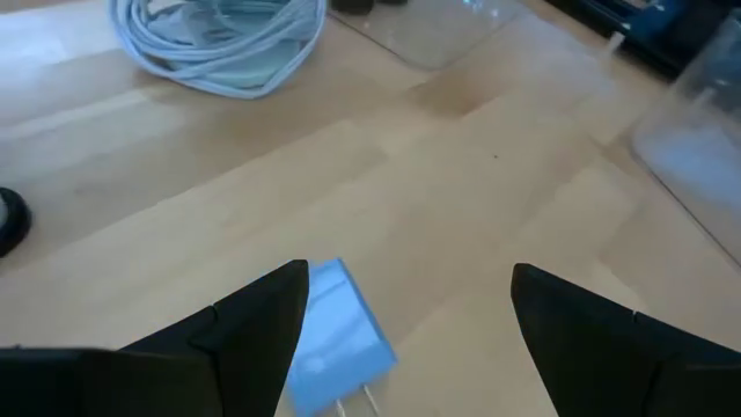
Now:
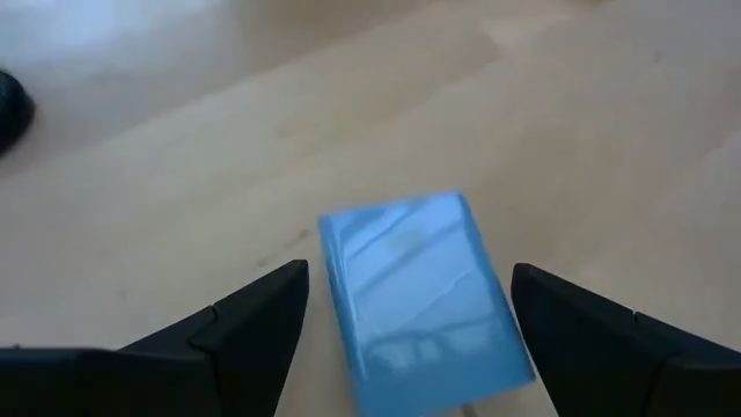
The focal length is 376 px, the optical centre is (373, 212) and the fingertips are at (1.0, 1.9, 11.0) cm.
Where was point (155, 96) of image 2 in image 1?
[127, 200]
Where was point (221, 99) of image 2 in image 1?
[178, 200]
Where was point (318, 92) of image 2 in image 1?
[251, 192]
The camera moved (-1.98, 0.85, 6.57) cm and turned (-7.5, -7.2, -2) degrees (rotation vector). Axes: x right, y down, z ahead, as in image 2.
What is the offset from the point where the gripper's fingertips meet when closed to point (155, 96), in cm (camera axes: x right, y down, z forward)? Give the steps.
Match in image 1: (127, 200)
Lens distortion: small
Without the rotation = (127, 200) rotated by (7.5, 7.2, 2) degrees = (188, 145)
Shift in y = 145 - 96 = 49 px
Pixels from centre = 145 - 212 = -67 px
Depth = (focal length * move down - pixels from centre * move ahead) / shift = (376 * 0.85 - (-67) * 6.57) / 49 = (319.6 - (-440.19)) / 49 = 759.79 / 49 = 15.5 cm
Right of the camera = (x - centre x) * depth / focal length = (155 - 373) * 15.5 / 376 = -9.0 cm
Down from the camera = (y - centre y) * depth / focal length = (96 - 212) * 15.5 / 376 = -4.8 cm
From the fingertips = (right, down, depth) - fingertips = (-9.0, -4.8, 15.5) - (1.0, 1.9, 11.0) = (-10.0, -6.7, 4.5) cm
Between the fingers? no
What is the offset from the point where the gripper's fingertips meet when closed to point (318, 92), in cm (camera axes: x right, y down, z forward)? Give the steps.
Match in image 1: (251, 192)
Lens distortion: small
Without the rotation = (251, 192) rotated by (7.5, 7.2, 2) degrees = (302, 140)
Shift in y = 140 - 92 = 48 px
Pixels from centre = 140 - 212 = -72 px
Depth = (focal length * move down - pixels from centre * move ahead) / shift = (376 * 0.85 - (-72) * 6.57) / 48 = (319.6 - (-473.04)) / 48 = 792.64 / 48 = 16.5 cm
Right of the camera = (x - centre x) * depth / focal length = (318 - 373) * 16.5 / 376 = -2.4 cm
Down from the camera = (y - centre y) * depth / focal length = (92 - 212) * 16.5 / 376 = -5.3 cm
From the fingertips = (right, down, depth) - fingertips = (-2.4, -5.3, 16.5) - (1.0, 1.9, 11.0) = (-3.4, -7.2, 5.5) cm
Between the fingers? no
